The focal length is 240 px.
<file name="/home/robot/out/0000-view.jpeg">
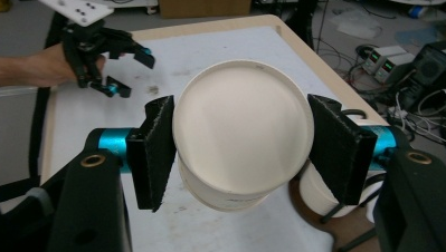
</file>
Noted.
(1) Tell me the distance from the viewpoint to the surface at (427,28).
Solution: Around 86.3 inches.
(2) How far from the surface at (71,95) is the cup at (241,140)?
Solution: Around 17.5 inches.
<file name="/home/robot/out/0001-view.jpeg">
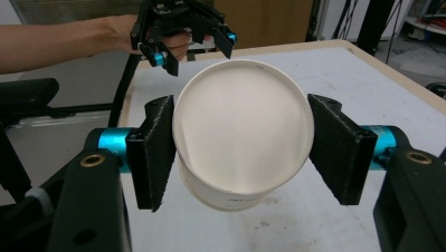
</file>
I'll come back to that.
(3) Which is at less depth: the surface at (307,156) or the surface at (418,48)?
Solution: The surface at (307,156).
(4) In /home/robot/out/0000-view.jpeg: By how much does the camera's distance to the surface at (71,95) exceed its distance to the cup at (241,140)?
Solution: Around 13.2 inches.
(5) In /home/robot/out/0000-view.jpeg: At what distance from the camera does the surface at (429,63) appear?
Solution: Around 48.4 inches.
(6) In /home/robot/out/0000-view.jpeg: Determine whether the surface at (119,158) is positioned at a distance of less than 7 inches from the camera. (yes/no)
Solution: Yes.
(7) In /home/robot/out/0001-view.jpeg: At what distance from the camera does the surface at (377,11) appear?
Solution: Around 47.8 inches.
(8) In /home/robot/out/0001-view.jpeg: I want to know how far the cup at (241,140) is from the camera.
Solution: Around 3.9 inches.
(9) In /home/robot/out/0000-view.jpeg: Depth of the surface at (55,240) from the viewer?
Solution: Around 1.9 inches.
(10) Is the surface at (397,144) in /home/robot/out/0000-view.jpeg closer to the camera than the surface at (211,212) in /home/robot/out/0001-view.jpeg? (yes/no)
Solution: Yes.
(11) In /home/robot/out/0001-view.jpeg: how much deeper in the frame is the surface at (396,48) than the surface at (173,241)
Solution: Around 77.7 inches.
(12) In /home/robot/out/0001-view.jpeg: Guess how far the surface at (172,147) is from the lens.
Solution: Around 4.1 inches.
